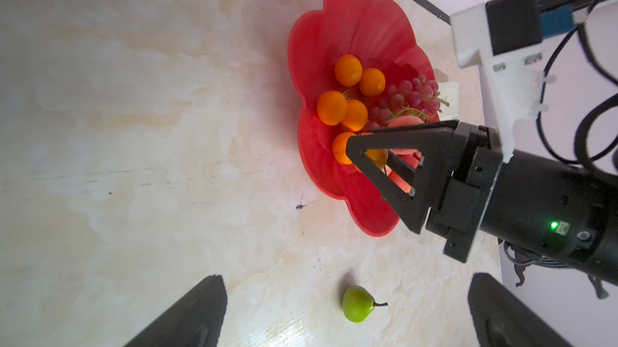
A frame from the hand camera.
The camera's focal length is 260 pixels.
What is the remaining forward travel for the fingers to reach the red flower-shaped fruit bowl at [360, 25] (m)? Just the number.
0.261
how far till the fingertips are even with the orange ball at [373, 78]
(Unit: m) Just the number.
0.247
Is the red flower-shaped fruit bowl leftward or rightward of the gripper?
right
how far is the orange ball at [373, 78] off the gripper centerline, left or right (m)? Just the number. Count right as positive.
0.037
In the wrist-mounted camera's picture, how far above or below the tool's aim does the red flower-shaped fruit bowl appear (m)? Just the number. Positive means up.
0.068
